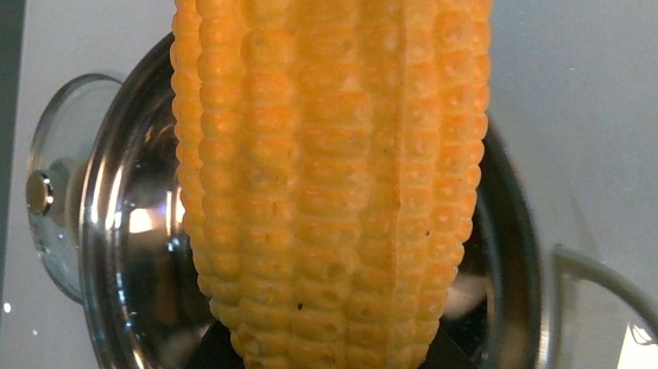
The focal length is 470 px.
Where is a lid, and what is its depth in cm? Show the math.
Position in the image: (73, 114)
Endpoints: (47, 271), (83, 75)
Size in pixels = sqrt((83 - 47)**2 + (271 - 75)**2) = 199 px
Real size ~ 22.2 cm
Distance from the camera = focal length * real size / size in pixels = 470 * 22.2 / 199 = 52.4 cm
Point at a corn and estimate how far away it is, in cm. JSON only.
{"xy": [331, 19], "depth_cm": 6.1}
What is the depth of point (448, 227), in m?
0.067
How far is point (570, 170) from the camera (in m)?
0.253
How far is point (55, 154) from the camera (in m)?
0.516
